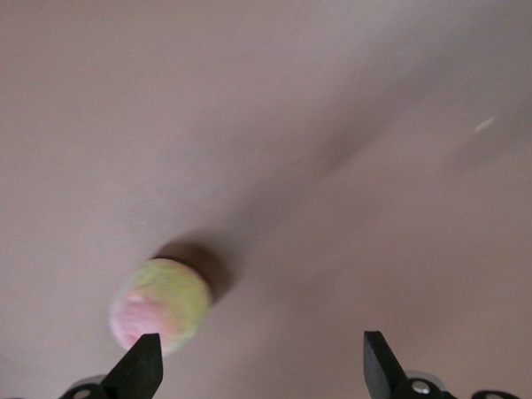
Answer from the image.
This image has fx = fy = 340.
Operator: Is 6 cm more than the distance from the fingertips to the pinkish-tan peach @ [159, 307]?
Robot: No.
